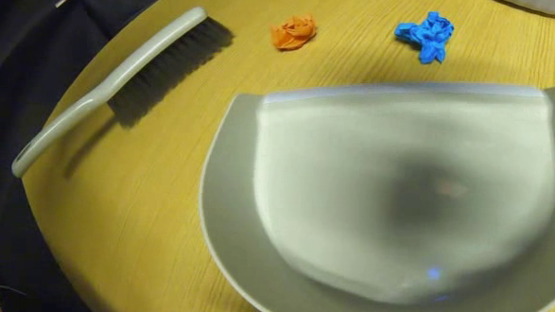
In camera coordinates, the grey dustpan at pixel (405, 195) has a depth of 0.150 m.
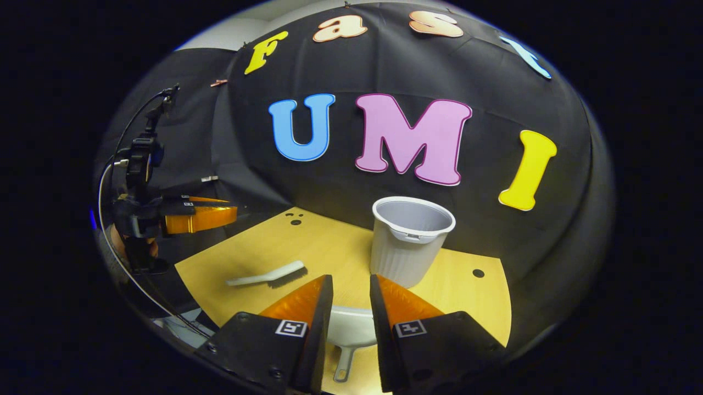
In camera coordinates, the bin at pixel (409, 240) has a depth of 0.358 m.
